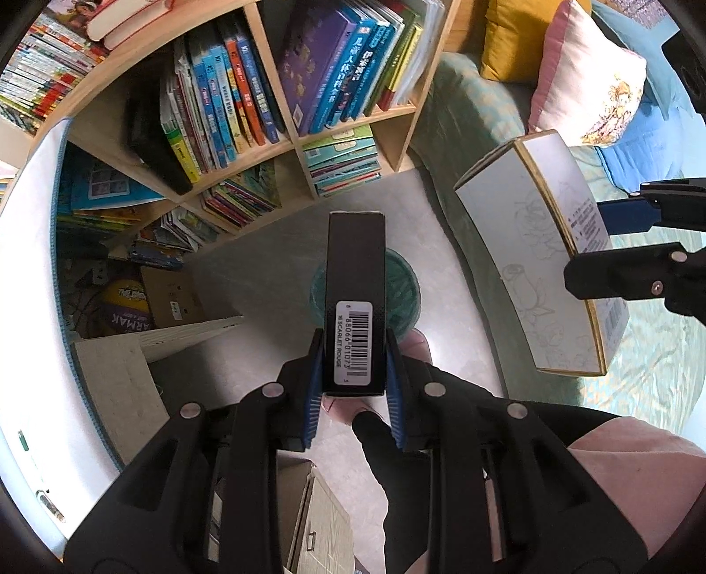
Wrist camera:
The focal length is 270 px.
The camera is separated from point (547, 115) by 35.4 centimeters.
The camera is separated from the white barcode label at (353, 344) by 9.9 centimeters.
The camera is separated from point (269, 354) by 81.8 centimeters.
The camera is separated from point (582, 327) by 8.1 centimeters.
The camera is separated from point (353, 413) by 75.9 centimeters.
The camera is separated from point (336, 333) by 10.0 centimeters.
